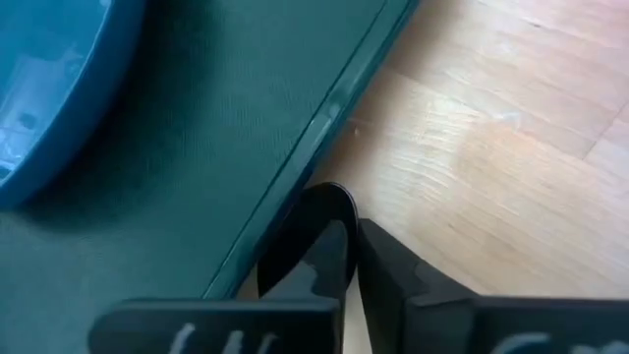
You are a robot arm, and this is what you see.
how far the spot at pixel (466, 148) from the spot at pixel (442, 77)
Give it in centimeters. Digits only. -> 2.6
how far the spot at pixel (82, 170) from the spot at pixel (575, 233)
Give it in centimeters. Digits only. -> 20.0
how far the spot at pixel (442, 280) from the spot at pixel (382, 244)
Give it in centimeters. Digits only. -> 2.1
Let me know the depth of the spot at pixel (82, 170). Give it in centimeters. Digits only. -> 15.6
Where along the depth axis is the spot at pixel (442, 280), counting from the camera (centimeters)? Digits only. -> 6.4
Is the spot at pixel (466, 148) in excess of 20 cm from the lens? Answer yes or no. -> no
